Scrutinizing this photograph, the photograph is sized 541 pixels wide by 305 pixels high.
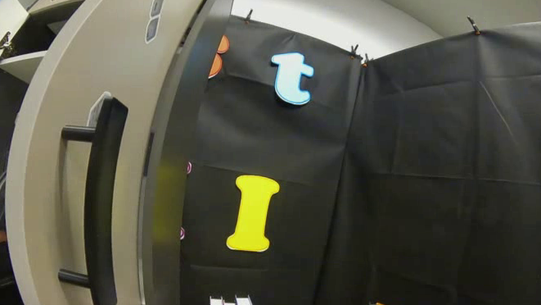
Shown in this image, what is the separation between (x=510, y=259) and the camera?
1.345 feet

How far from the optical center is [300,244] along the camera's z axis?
1.077 m

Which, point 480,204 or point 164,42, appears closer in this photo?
point 164,42

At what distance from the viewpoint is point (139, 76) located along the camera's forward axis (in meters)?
0.255

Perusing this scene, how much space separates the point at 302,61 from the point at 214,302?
1.111 m

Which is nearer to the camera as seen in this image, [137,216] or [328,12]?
[137,216]

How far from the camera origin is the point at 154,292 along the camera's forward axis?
1.028 feet

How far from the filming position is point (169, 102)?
0.350 m

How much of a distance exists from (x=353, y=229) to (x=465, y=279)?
1.753 ft

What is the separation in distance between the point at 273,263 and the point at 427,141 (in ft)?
2.722

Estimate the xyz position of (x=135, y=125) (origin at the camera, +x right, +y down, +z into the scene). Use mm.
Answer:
(-158, -41, 278)

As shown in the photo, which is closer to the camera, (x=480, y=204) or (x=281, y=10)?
(x=480, y=204)

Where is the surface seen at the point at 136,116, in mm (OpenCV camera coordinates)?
(-155, -53, 274)

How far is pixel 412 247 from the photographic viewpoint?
71.7 cm

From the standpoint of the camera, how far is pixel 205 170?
0.955 metres

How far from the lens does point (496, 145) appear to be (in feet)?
1.807

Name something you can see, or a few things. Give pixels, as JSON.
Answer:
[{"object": "dark bar handle", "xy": [100, 207]}]

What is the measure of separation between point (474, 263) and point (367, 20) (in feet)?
5.774
